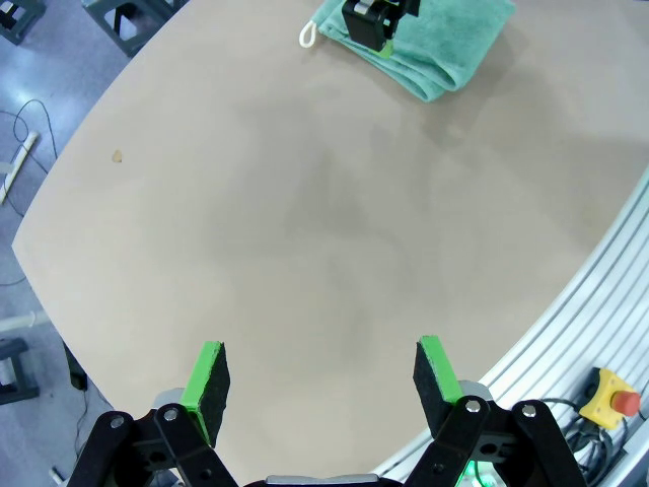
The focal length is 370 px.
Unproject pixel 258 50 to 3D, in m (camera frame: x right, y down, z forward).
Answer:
(-0.078, -0.237, 0.389)

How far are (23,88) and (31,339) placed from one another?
1.419 metres

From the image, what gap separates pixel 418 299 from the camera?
36.6 cm

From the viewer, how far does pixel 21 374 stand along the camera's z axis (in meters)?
1.404

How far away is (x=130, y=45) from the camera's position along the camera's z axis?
126.6 centimetres

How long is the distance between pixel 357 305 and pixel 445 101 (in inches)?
9.37

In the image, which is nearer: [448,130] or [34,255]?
[448,130]

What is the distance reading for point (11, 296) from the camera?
1461mm

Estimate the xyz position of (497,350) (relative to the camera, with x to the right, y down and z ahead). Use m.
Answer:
(0.185, 0.108, 0.354)

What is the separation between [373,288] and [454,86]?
228mm

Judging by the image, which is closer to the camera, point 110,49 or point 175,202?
point 175,202

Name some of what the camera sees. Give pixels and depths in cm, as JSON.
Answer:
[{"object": "towel", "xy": [447, 52], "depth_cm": 34.7}, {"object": "red stop button", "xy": [615, 400], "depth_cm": 38.7}]

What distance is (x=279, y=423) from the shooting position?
1.260ft

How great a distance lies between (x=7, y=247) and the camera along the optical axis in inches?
57.49

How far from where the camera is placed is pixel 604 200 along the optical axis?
0.336 meters

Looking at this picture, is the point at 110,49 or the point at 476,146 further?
the point at 110,49

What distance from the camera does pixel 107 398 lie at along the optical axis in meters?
0.416

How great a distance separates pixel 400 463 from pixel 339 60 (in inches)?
22.37
